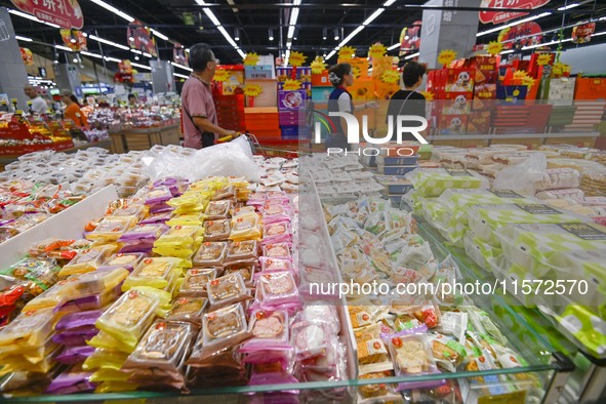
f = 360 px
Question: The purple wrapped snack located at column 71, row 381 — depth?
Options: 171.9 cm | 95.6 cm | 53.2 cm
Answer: 53.2 cm

